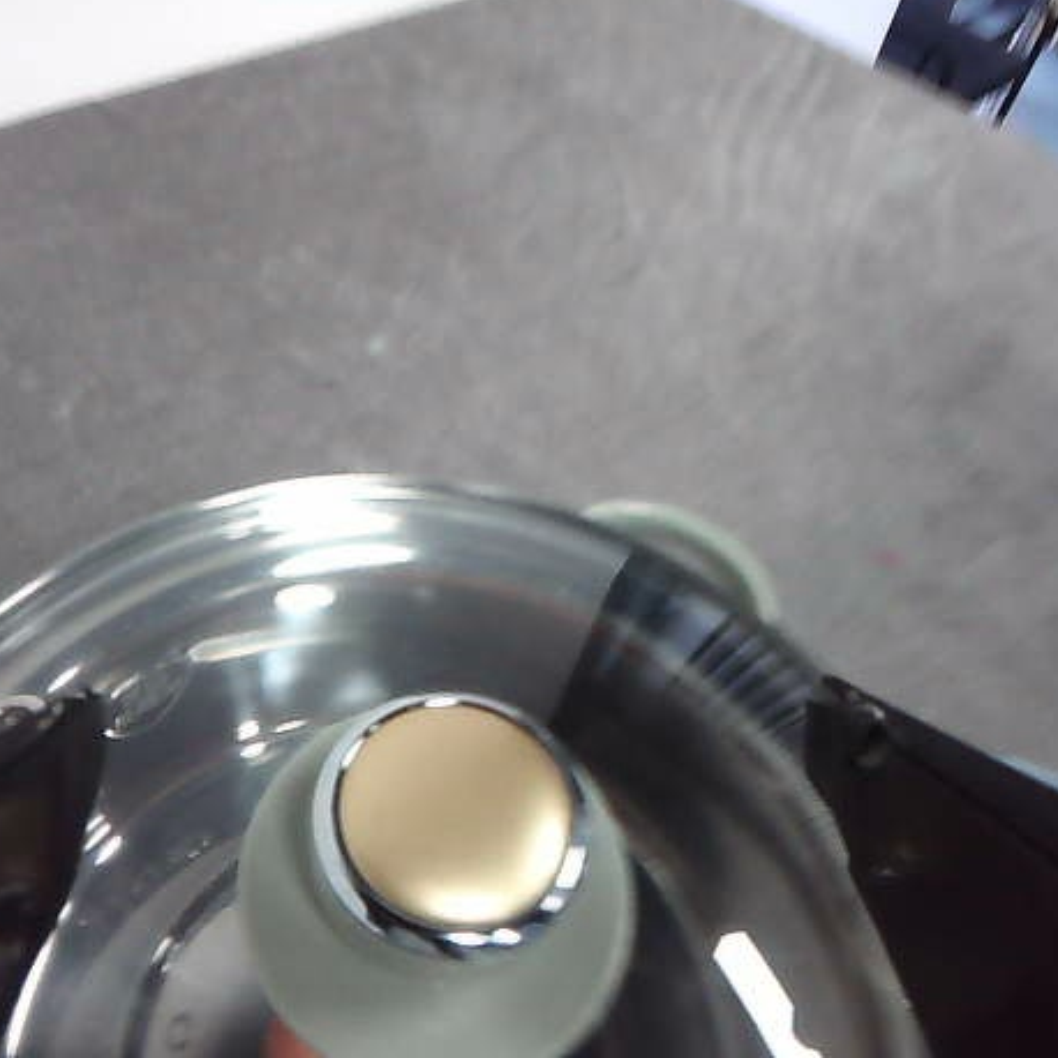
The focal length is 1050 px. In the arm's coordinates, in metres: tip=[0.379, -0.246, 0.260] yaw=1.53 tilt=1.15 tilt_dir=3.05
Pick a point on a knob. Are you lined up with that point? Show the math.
Knob: at (449, 816)
Spot straight below the gripper: (429, 886)
Error right in the image ≈ 0.003 m
Error up in the image ≈ 0.011 m
Image right, in the arm's axes = (cos(yaw), sin(yaw)) = (cos(1.53), sin(1.53)) = (0.041, 0.999)
Image up, in the arm's axes = (-sin(yaw), cos(yaw)) = (-0.999, 0.041)
Move = error right * image right + error up * image up = 0.003 * (0.041, 0.999) + 0.011 * (-0.999, 0.041) = (-0.011, 0.003) m
Goal = tip + move = (0.379, -0.246) + (-0.011, 0.003) = (0.368, -0.243) m
Distance to move = sqrt((-0.011)^2 + 0.003^2) = 0.011 m
Lined up (within 0.02 m)? 0.011 < 0.02, so yes
